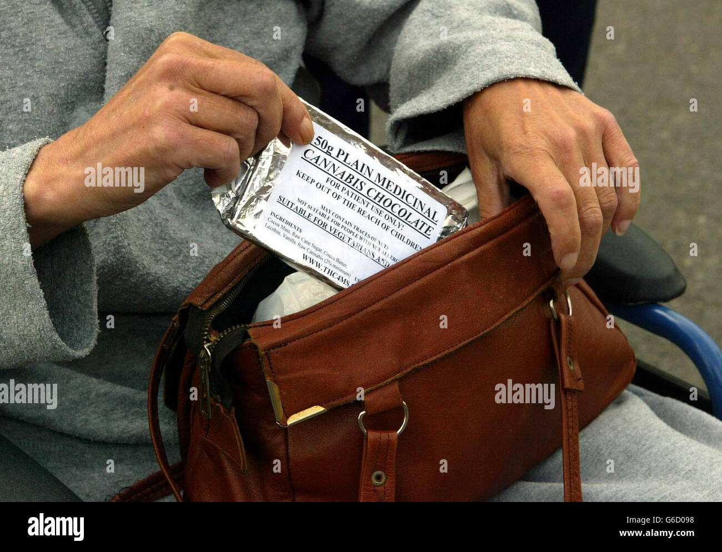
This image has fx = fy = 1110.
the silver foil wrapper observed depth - 50 cm
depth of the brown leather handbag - 49 cm
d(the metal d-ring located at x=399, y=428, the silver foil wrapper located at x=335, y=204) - 10 cm
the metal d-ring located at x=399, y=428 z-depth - 49 cm
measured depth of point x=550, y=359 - 53 cm
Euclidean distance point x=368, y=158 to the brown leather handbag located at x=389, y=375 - 10 cm
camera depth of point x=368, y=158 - 51 cm
